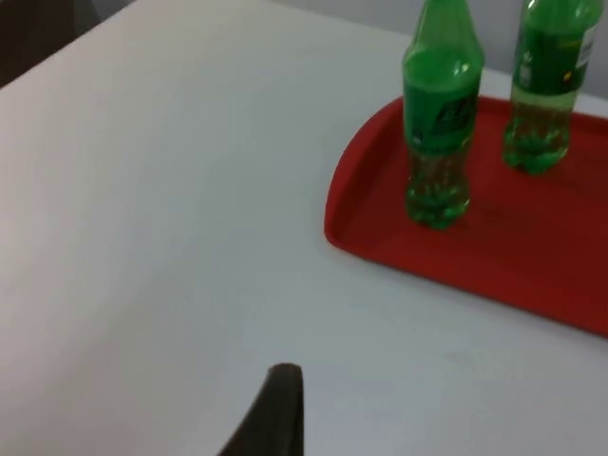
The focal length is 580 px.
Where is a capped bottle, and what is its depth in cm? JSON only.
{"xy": [439, 123], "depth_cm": 45.7}
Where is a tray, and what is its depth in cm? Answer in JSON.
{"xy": [533, 246], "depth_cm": 52.4}
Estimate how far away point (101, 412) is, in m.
0.48
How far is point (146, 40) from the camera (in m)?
0.88
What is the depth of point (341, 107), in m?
0.70
